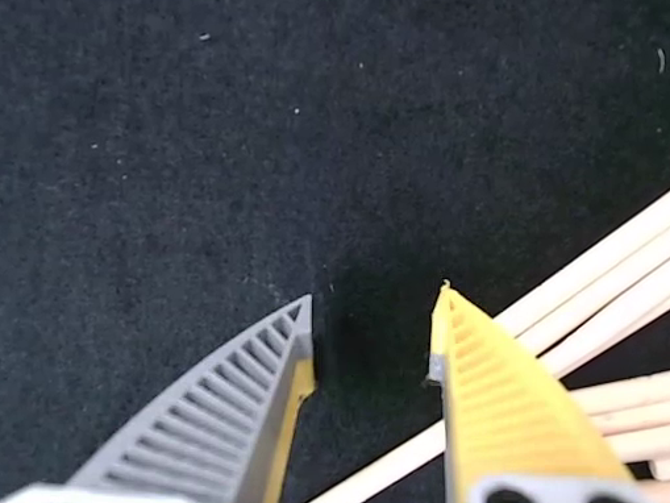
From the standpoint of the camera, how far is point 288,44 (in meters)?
0.123

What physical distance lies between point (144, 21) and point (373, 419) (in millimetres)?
99

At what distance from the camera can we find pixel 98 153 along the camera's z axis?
0.429 feet

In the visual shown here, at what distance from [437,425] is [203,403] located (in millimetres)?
57

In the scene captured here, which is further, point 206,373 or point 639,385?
point 639,385

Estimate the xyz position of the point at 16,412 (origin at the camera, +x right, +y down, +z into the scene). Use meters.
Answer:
(-0.073, 0.037, 0.141)

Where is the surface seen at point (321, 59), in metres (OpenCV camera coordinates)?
(-0.003, -0.040, 0.123)

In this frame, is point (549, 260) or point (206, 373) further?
point (549, 260)

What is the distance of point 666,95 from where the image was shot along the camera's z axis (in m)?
0.118

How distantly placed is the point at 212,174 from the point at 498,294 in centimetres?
6.6

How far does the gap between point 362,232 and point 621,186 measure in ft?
0.179

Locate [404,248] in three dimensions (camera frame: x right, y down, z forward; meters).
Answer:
(0.015, -0.001, 0.128)

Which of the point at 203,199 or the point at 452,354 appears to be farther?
the point at 203,199

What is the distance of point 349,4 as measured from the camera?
0.121 m

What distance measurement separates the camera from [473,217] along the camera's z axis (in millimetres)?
125

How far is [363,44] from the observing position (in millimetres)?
122

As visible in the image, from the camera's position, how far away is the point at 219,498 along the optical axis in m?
0.079

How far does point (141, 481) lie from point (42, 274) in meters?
0.072

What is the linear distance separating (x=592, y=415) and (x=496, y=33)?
8.2 cm

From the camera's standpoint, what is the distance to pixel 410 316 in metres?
0.130

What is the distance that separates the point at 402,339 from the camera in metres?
0.131
